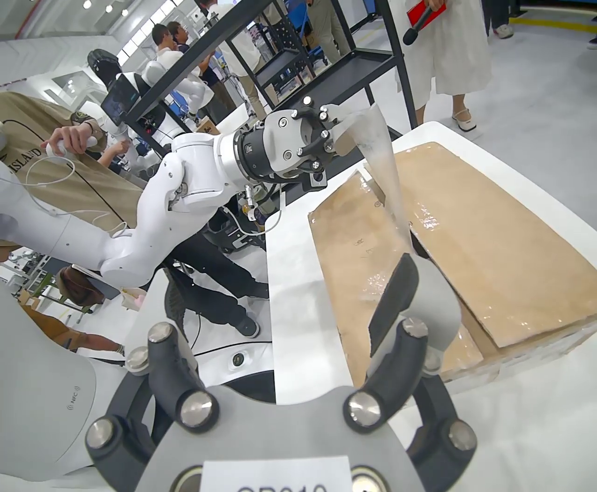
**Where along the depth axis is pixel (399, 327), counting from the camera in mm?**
Approximately 74 millimetres.

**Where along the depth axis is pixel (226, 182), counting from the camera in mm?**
Approximately 318 millimetres.

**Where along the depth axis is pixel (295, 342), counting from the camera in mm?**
Approximately 464 millimetres.

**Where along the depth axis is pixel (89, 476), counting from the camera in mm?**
Approximately 341 millimetres.

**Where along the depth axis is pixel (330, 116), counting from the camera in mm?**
Approximately 249 millimetres.

